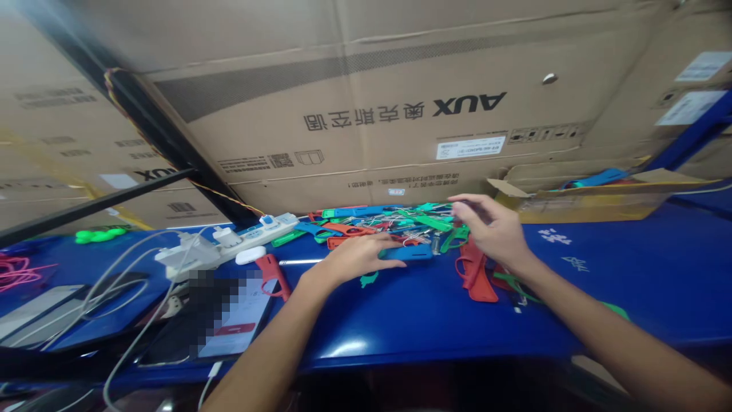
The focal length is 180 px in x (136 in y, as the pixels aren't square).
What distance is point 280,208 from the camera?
21.30 inches

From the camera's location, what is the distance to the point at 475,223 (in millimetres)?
238

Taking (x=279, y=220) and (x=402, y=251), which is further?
(x=279, y=220)

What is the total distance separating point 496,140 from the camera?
40.3 cm

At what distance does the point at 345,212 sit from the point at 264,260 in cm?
22.7

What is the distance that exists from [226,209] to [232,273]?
224mm

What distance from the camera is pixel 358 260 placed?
266mm

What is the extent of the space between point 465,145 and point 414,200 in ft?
0.699

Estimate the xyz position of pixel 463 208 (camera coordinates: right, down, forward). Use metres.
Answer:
(0.123, 0.004, 0.246)

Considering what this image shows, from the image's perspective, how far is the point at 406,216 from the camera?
47.2cm

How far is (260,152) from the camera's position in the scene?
407mm

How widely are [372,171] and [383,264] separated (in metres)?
0.286

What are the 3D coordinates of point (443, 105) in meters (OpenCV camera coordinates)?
(0.135, -0.252, 0.348)

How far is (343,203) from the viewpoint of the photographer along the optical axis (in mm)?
528

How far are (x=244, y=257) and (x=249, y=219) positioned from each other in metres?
0.181

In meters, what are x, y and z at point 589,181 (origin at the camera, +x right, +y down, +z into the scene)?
(0.510, -0.076, 0.433)

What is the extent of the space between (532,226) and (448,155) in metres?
0.292

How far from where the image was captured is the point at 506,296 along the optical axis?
0.282 meters

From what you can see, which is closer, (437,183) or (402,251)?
(402,251)

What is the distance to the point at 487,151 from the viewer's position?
0.420m
